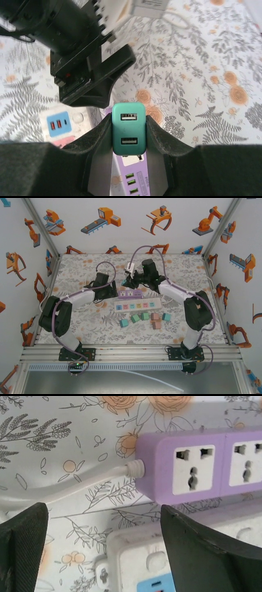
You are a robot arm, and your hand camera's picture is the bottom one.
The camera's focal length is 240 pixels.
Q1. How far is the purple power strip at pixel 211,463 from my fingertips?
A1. I estimate 0.085 metres.

